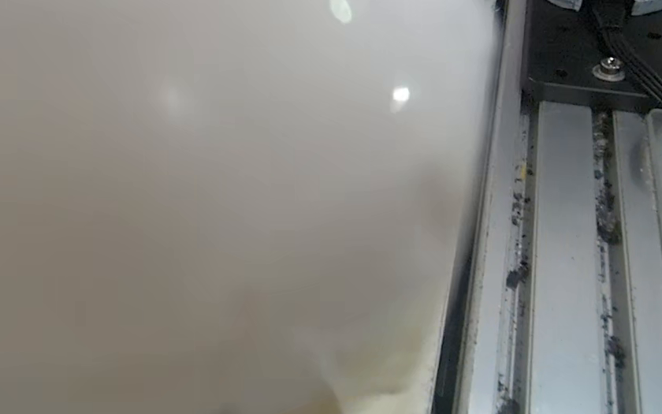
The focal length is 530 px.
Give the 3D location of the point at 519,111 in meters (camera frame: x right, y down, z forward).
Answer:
(0.090, -0.047, 0.297)

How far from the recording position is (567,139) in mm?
286

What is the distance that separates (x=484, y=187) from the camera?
270 millimetres

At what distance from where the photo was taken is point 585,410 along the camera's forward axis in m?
0.21

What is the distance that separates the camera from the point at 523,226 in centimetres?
25.6

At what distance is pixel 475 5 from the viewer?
1.184 ft

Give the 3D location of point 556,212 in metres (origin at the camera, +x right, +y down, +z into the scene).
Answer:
(0.090, 0.000, 0.260)

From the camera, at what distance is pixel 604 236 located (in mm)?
253

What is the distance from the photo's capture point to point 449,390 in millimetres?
213

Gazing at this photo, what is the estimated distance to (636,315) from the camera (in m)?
0.23

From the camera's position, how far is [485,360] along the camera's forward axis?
0.721 ft

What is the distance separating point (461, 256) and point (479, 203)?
0.03 m

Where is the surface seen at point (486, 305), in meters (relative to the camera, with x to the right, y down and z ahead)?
(0.055, 0.034, 0.233)
